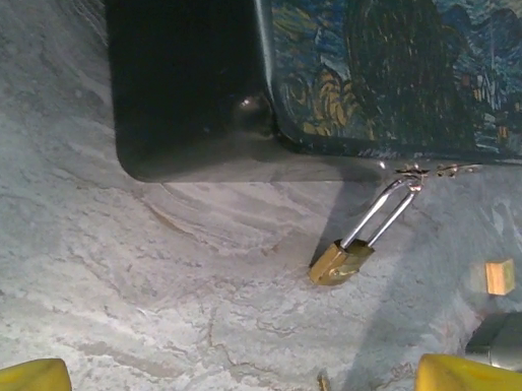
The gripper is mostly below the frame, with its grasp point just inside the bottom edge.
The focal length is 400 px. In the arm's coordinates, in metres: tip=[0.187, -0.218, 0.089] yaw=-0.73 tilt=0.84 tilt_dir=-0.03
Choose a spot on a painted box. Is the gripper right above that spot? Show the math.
Painted box: at (382, 66)
Going straight down, the gripper lands at: (110, 330)
Offset right in the picture ≈ 0.044 m
Offset up in the picture ≈ 0.084 m
Picture right, in the arm's axes = (cos(yaw), sin(yaw)) = (cos(-0.73), sin(-0.73)) = (0.745, -0.667)
Picture up, in the arm's axes = (-sin(yaw), cos(yaw)) = (0.667, 0.745)
Move = offset right * picture right + offset up * picture up = 0.044 * (0.745, -0.667) + 0.084 * (0.667, 0.745) = (0.089, 0.033) m
Target = tip + move = (0.187, -0.218) + (0.089, 0.033) = (0.276, -0.185) m
Length of the move = sqrt(0.089^2 + 0.033^2) = 0.095 m
Lined up (within 0.02 m)? 0.095 >= 0.02, so no
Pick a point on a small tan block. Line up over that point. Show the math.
Small tan block: at (500, 276)
Going straight down, the gripper lands at: (110, 330)
Offset right in the picture ≈ 0.366 m
Offset up in the picture ≈ 0.004 m
Picture right, in the arm's axes = (cos(yaw), sin(yaw)) = (cos(-0.73), sin(-0.73)) = (0.745, -0.667)
Picture up, in the arm's axes = (-sin(yaw), cos(yaw)) = (0.667, 0.745)
Move = offset right * picture right + offset up * picture up = 0.366 * (0.745, -0.667) + 0.004 * (0.667, 0.745) = (0.275, -0.241) m
Target = tip + move = (0.187, -0.218) + (0.275, -0.241) = (0.462, -0.459) m
Length of the move = sqrt(0.275^2 + (-0.241)^2) = 0.366 m
Lined up to begin with (within 0.02 m)? 0.366 >= 0.02, so no
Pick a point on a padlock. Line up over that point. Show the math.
Padlock: at (341, 262)
Going straight down, the gripper lands at: (110, 330)
Offset right in the picture ≈ 0.112 m
Offset up in the picture ≈ 0.024 m
Picture right, in the arm's axes = (cos(yaw), sin(yaw)) = (cos(-0.73), sin(-0.73)) = (0.745, -0.667)
Picture up, in the arm's axes = (-sin(yaw), cos(yaw)) = (0.667, 0.745)
Move = offset right * picture right + offset up * picture up = 0.112 * (0.745, -0.667) + 0.024 * (0.667, 0.745) = (0.099, -0.057) m
Target = tip + move = (0.187, -0.218) + (0.099, -0.057) = (0.286, -0.275) m
Length of the move = sqrt(0.099^2 + (-0.057)^2) = 0.114 m
Lined up to begin with (within 0.02 m)? 0.114 >= 0.02, so no
